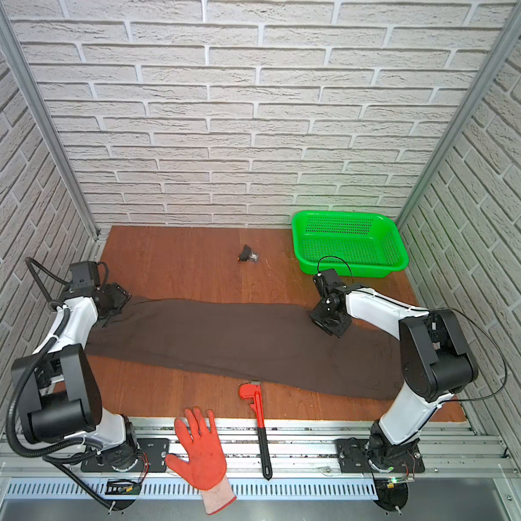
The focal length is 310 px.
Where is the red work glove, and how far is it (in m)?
(206, 469), 0.726 m
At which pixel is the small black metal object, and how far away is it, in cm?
(246, 254), 115.5 cm
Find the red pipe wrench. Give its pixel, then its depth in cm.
(250, 391), 84.2 cm
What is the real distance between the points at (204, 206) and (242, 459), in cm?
82.8
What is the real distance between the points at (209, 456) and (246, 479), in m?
0.10
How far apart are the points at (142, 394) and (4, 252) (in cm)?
49.5
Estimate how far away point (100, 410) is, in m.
0.47
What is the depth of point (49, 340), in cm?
49.5
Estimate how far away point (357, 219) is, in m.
1.20
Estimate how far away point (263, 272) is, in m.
1.13
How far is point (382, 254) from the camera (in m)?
1.17
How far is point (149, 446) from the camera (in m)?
0.76
